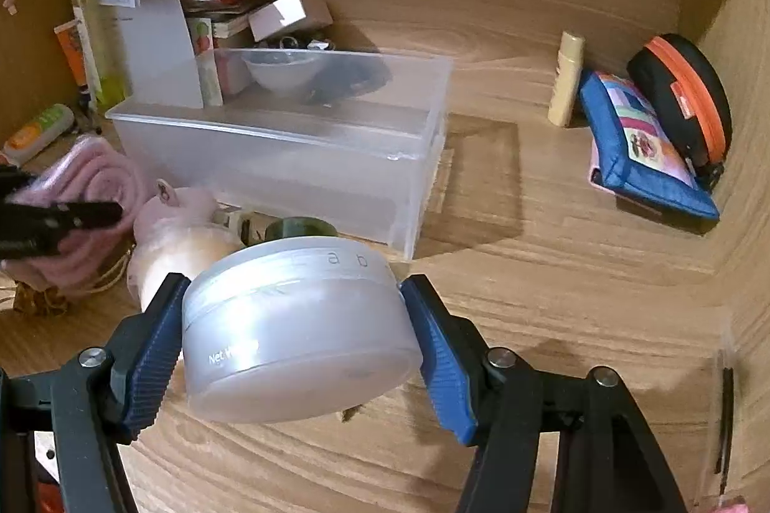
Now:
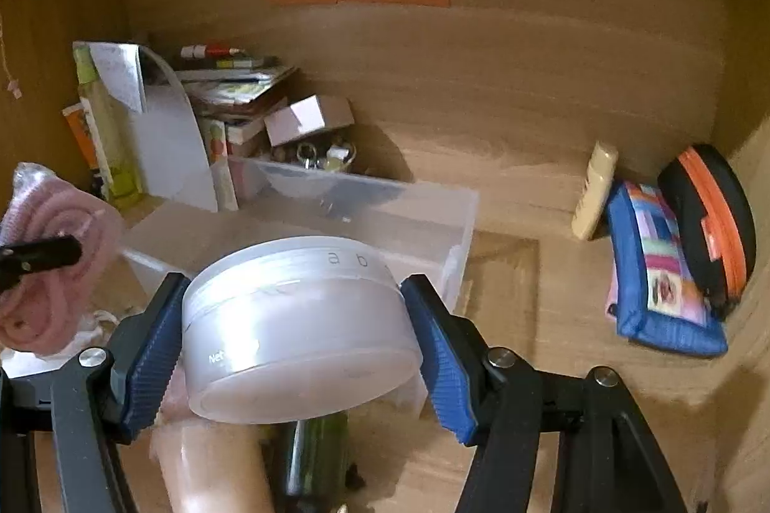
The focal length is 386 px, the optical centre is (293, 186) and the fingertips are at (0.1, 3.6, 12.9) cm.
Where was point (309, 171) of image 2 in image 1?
[291, 57]
